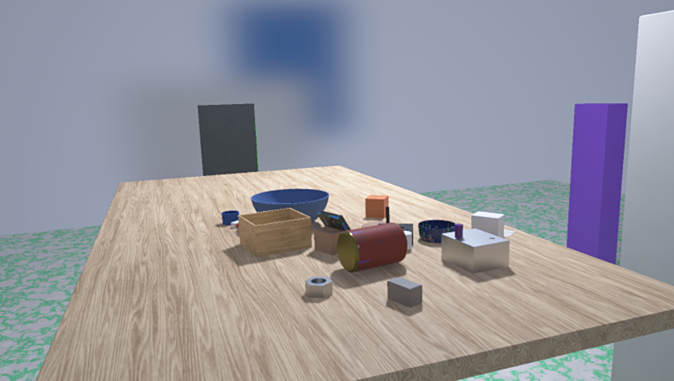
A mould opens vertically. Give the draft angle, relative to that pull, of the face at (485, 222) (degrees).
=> 0
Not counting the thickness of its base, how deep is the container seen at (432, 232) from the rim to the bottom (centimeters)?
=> 2.9
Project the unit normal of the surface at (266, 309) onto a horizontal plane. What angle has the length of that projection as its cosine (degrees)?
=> 90
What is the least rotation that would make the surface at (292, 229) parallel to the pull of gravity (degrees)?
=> 0
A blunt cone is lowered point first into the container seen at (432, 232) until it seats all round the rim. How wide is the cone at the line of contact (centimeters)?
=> 7.7
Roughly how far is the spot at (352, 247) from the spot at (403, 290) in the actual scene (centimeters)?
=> 14.9
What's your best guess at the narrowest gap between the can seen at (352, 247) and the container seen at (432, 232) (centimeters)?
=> 12.1
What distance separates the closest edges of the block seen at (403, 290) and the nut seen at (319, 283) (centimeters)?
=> 8.8
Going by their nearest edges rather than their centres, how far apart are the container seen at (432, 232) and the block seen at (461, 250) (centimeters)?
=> 7.4
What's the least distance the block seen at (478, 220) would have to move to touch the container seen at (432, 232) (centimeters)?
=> 3.2
